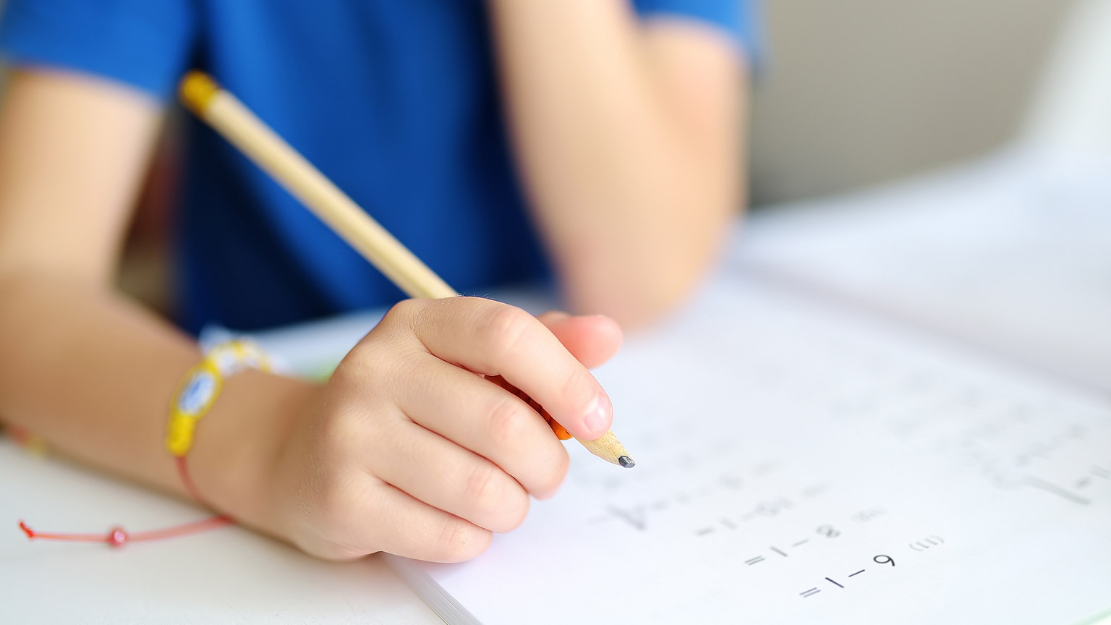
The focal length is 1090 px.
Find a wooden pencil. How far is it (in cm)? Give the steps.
Pixel: (333, 208)
Endpoints: (184, 78), (630, 465)
Span in the image = sqrt((630 - 184)^2 + (465 - 78)^2) = 590 px
Real span ≈ 16.5 cm
Distance from the camera = focal length * real span / span in the image = 1090 * 16.5 / 590 = 30.5 cm
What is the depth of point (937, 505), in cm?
28.5
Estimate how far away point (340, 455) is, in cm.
24.8
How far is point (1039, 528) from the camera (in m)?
0.28
